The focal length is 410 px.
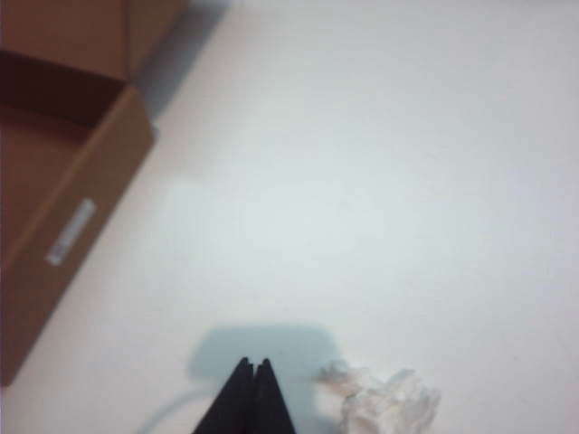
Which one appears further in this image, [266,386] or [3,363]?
[3,363]

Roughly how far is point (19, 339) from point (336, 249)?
20.0 cm

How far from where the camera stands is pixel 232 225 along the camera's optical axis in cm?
29.2

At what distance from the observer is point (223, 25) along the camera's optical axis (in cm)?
39.6

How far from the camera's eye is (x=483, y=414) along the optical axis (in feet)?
0.794

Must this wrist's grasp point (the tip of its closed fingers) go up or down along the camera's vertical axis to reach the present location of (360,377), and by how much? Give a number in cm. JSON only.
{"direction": "down", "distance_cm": 6.0}

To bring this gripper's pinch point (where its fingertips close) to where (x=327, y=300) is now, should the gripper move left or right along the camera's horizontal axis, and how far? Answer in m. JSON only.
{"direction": "right", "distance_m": 0.031}

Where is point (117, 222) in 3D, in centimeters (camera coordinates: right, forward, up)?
(-12.5, 29.0, -0.5)

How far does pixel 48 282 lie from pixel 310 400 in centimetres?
17.0

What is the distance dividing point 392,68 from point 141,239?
0.264 metres

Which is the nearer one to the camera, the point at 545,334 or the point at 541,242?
the point at 545,334

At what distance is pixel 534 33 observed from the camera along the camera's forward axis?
414 millimetres

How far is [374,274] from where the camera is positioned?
0.918 ft

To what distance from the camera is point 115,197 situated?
290mm

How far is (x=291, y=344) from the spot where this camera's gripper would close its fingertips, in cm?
16.5

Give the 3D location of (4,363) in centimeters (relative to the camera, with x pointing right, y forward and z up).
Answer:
(-16.3, 23.0, -8.3)

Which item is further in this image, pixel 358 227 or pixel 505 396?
pixel 358 227

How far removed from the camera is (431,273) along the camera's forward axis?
282mm

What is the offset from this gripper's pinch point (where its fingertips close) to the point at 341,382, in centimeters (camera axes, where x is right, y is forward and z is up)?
(3.7, 15.0, -6.2)

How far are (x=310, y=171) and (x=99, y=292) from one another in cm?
16.9

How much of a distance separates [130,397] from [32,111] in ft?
0.751

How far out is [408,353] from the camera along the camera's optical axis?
25.6 centimetres

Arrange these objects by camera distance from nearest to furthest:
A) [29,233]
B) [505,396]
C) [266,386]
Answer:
[266,386] < [29,233] < [505,396]

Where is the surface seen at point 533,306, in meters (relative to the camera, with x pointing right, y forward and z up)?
(0.159, 0.275, -0.060)

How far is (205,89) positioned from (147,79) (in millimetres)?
52

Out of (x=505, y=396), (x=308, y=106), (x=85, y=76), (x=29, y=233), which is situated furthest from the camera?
(x=308, y=106)

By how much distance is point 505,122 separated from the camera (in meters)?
0.353
